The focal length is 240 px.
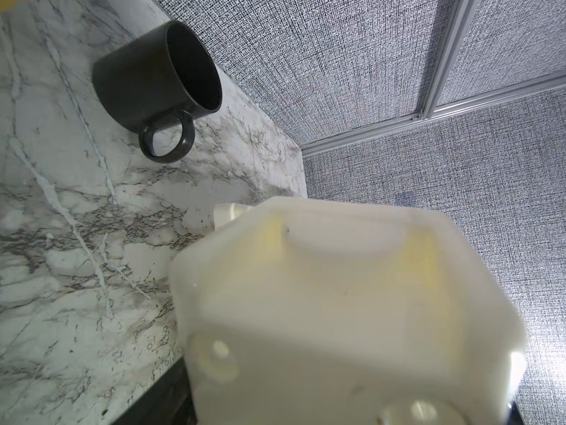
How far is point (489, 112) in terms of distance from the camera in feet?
2.369

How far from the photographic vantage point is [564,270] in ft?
2.030

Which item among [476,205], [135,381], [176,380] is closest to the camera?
[176,380]

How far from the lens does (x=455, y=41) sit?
0.477m

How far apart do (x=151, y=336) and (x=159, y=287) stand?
4.8 centimetres

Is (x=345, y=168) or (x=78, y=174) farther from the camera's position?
(x=345, y=168)

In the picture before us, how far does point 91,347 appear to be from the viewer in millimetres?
220

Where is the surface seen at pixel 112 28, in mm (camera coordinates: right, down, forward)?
(-186, -189, 286)

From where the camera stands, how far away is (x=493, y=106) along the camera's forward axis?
2.360 feet

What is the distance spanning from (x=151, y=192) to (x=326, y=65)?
465mm

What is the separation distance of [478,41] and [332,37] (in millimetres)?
356

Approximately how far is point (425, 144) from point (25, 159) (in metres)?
0.931

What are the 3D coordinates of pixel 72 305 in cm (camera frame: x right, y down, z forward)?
(-17.2, 7.2, 21.4)

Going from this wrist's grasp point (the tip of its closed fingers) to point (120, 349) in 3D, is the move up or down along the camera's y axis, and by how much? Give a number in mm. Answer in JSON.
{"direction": "down", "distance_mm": 69}

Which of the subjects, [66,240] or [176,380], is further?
[66,240]

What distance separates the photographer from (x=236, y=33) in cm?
44.8

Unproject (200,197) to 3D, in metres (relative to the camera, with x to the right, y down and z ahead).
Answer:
(-0.122, -0.020, 0.373)

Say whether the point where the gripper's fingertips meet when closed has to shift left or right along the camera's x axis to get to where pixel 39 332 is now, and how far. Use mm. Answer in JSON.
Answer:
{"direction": "left", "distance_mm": 190}

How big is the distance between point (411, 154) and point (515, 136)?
310 millimetres

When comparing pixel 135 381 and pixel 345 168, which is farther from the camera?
pixel 345 168

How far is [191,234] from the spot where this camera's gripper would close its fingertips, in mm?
286

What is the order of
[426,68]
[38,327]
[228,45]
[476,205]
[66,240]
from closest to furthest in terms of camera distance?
[38,327] < [66,240] < [228,45] < [426,68] < [476,205]

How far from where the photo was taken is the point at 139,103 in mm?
255

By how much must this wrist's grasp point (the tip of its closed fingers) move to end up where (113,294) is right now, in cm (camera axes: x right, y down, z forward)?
(-16.9, 2.1, 14.8)

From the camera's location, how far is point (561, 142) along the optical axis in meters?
0.644

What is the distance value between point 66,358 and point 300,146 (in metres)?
0.836

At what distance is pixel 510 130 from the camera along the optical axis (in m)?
0.696
